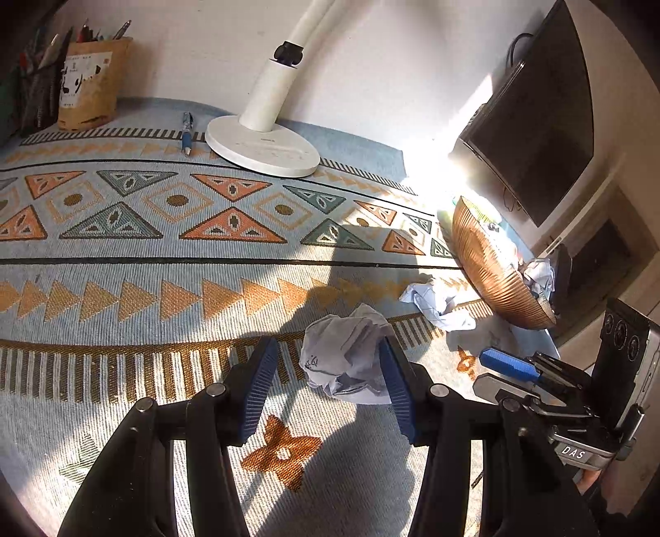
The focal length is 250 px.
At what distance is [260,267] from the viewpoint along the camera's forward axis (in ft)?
0.578

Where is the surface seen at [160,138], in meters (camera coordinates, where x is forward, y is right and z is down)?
(0.214, -0.192, -0.158)

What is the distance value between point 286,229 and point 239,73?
281 mm

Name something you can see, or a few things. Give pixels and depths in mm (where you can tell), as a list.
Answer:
- crumpled grey paper ball (346, 359): 113 mm
- pencil holder (95, 83)
- ribbed brown bowl (495, 272): 260 mm
- pen (188, 132): 230 mm
- patterned table mat (164, 264): 138 mm

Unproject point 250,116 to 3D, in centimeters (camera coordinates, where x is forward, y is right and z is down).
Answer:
(27.4, -10.0, -20.8)

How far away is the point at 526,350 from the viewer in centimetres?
32.2

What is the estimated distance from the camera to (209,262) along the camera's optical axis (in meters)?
0.156

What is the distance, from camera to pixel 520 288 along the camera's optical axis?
23.3 cm

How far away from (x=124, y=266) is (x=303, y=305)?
0.124 metres

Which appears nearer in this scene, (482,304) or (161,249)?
(161,249)

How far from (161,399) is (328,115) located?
0.455 meters

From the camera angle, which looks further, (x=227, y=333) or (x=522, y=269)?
(x=522, y=269)

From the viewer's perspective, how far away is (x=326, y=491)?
0.098 metres

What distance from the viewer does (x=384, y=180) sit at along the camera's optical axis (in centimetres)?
43.8

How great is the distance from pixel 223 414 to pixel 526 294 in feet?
1.033

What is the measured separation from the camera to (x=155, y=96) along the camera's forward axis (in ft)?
0.781

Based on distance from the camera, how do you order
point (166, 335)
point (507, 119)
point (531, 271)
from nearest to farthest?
point (166, 335) < point (531, 271) < point (507, 119)

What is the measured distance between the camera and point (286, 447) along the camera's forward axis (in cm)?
10.7
